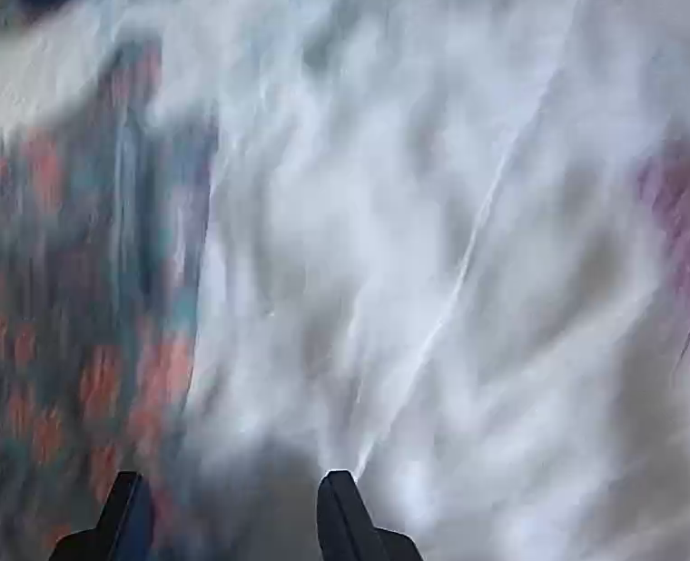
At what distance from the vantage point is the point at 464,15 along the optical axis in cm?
19.3

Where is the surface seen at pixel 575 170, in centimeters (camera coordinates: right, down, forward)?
(6.5, -3.2, 14.6)

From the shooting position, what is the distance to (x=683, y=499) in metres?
0.093

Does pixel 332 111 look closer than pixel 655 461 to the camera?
No

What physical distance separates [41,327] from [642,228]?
0.695 ft

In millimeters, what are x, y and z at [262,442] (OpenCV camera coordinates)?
(-21, 43, 142)

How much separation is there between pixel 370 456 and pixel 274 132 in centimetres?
11.6

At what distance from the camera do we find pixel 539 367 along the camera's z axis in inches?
4.85

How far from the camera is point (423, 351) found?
0.447ft

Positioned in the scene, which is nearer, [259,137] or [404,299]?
[404,299]

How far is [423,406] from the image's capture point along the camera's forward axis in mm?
130

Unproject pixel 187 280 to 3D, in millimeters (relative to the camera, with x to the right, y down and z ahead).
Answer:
(-51, 0, 176)

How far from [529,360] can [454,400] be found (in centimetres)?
2.0

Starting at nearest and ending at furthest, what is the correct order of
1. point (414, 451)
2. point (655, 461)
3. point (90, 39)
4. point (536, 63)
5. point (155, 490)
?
point (655, 461)
point (414, 451)
point (155, 490)
point (536, 63)
point (90, 39)

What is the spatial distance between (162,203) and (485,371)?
0.430 ft

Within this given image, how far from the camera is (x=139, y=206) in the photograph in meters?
0.201

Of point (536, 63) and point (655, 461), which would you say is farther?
point (536, 63)

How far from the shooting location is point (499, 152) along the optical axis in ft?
0.516

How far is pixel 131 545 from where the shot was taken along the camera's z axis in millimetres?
89

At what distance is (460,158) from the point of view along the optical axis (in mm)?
160

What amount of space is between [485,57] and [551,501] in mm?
141

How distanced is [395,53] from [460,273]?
0.094 m

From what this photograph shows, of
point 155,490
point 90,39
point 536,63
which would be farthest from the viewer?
point 90,39
